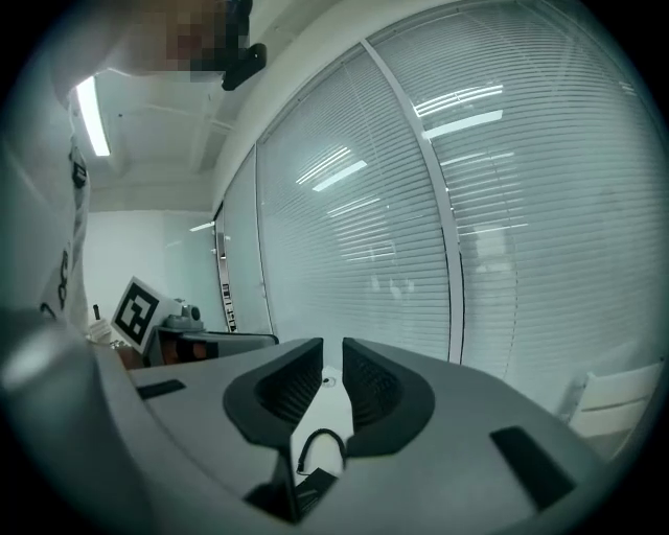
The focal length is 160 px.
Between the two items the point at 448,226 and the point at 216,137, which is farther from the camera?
the point at 216,137

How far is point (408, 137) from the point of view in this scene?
1.306 feet

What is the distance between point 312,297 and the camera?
747 mm

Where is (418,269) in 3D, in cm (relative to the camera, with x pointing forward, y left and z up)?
(44.2, -25.0, -1.3)

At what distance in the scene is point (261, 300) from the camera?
1.092 metres

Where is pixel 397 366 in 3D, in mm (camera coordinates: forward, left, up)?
(64, -30, -48)

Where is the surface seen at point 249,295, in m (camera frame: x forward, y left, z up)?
(1.262, 0.748, -0.266)

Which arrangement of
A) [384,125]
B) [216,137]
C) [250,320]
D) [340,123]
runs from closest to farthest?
1. [384,125]
2. [340,123]
3. [250,320]
4. [216,137]

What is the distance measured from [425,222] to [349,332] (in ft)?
1.645

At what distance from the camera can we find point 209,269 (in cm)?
229.6

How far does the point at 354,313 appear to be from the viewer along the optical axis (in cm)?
60.2

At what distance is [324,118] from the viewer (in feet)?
1.970

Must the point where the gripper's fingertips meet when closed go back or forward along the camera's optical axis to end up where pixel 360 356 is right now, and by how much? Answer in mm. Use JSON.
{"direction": "back", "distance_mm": 26}

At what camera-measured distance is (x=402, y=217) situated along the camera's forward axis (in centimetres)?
45.4

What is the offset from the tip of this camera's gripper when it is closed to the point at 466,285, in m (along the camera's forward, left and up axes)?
(0.245, -0.360, -0.004)

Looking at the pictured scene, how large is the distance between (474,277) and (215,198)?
3037 millimetres

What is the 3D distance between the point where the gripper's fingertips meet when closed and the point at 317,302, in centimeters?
63.8

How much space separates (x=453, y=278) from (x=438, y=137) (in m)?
0.413

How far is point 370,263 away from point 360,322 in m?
0.234

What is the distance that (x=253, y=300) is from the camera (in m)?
1.201

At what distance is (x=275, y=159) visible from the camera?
874 millimetres

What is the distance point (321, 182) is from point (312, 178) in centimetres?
7.2

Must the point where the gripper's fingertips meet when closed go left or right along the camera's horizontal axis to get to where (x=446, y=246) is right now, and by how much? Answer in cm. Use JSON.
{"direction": "right", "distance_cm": 29.8}

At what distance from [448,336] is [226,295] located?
9.963 ft

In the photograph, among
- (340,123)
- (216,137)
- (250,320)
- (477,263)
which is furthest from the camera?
(216,137)

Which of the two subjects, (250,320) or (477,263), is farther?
(250,320)

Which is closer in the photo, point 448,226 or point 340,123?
point 448,226
